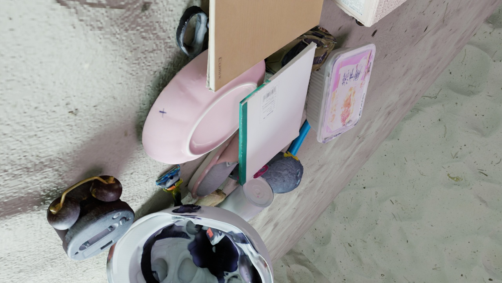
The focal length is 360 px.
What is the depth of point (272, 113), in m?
0.535
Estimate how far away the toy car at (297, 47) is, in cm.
53.5
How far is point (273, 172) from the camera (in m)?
0.784
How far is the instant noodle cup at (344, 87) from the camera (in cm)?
67.5
